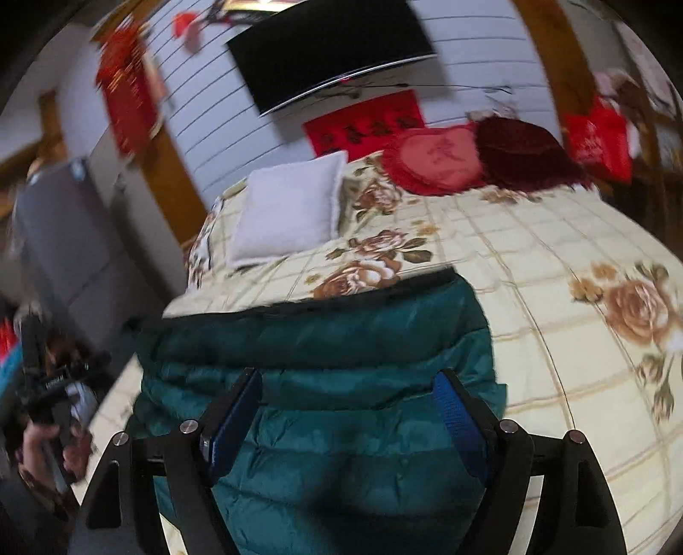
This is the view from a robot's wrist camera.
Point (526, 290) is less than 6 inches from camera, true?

no

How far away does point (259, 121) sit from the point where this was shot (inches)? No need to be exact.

36 inches

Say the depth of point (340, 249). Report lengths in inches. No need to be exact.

25 inches

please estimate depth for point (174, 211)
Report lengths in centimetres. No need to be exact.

119 centimetres

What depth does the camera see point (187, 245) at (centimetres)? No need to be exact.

131 centimetres

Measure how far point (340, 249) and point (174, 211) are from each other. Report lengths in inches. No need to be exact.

46 inches

